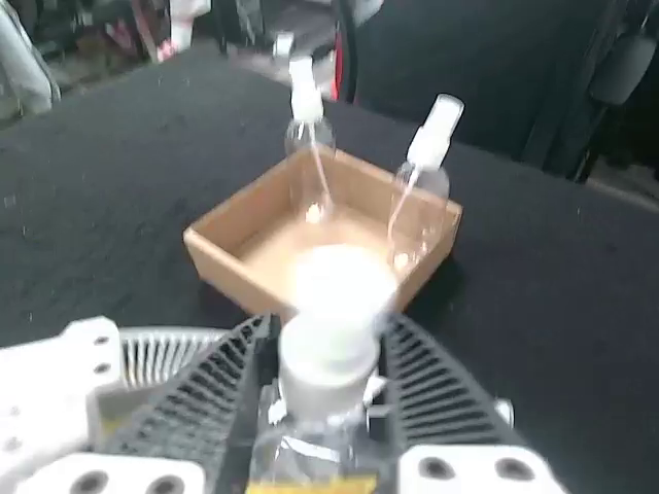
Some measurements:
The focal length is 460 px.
Tell me the distance from the viewpoint to the point at 230,409.
9.3 centimeters
Estimate the distance between the camera and the point at 147,144.
51.7 centimeters
What's the depth of the point at 486,346 in this frame?
33.7 centimeters
Is the point at 526,420 farther from the camera than the point at 467,443, or is it the other way around?
The point at 526,420
For this image, determine the depth of the point at 315,200.
43.7 centimeters
